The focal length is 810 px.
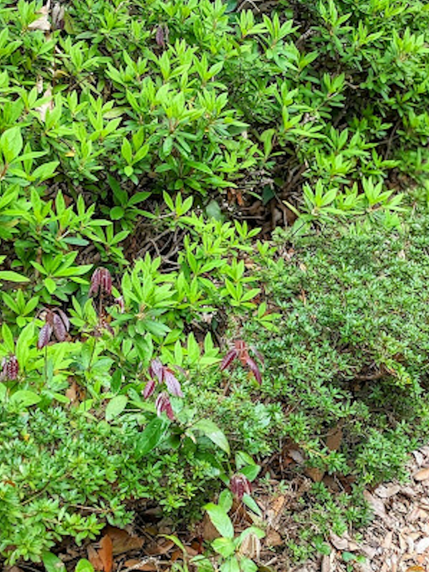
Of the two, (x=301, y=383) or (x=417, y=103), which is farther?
(x=417, y=103)

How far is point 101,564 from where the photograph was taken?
244 centimetres

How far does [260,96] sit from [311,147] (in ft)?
1.42

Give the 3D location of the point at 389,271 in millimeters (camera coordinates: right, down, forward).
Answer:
(713, -61, 3301)

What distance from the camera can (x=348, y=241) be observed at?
335cm

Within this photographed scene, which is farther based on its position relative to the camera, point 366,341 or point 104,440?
point 366,341

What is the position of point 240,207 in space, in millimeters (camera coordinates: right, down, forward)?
(130, -394, 4060)

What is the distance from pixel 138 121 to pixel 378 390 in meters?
1.35

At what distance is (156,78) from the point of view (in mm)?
3378

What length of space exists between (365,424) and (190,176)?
3.78 ft

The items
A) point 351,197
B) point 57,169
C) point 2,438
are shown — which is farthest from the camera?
point 351,197

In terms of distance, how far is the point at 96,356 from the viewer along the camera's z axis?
247cm

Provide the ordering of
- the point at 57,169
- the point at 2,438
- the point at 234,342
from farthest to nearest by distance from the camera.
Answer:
the point at 57,169, the point at 234,342, the point at 2,438

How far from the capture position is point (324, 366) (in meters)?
2.82

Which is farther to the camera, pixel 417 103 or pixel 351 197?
pixel 417 103

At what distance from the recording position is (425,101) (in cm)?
440

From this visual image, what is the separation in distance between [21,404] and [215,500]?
73 cm

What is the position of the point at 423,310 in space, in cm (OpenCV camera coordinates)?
(81, 10, 313)

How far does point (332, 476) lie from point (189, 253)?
97cm

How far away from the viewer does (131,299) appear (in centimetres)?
257

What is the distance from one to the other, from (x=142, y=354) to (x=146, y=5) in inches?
70.1

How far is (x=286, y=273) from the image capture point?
320cm

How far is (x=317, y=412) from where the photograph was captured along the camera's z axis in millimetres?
2768
